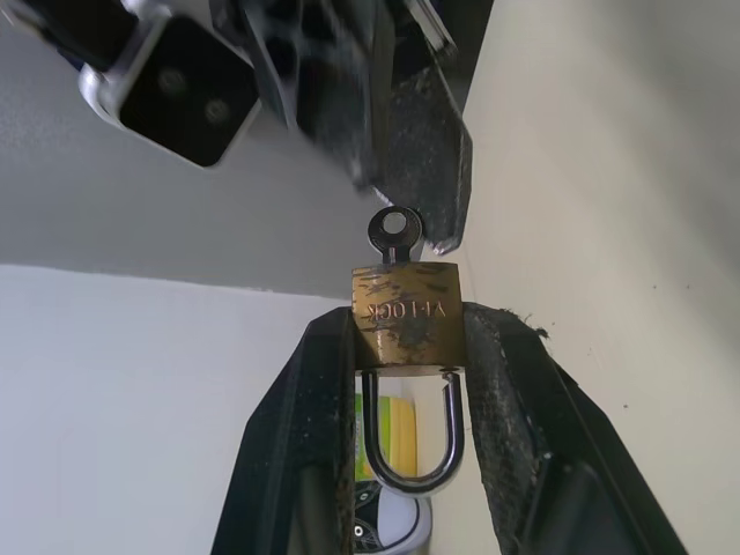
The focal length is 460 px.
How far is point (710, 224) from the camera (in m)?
0.180
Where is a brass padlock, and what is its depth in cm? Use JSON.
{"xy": [407, 303], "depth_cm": 9.2}
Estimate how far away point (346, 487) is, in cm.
6.4
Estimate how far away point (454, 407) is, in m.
0.096
